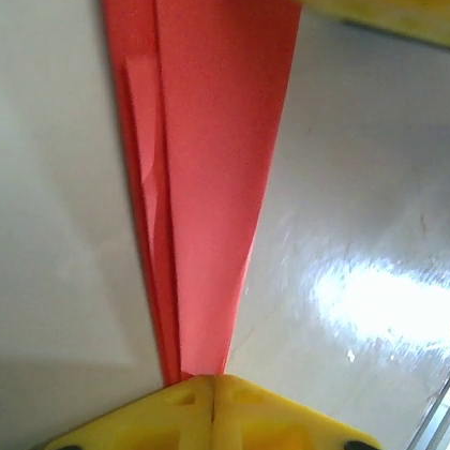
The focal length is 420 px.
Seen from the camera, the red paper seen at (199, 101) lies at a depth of 3 inches.
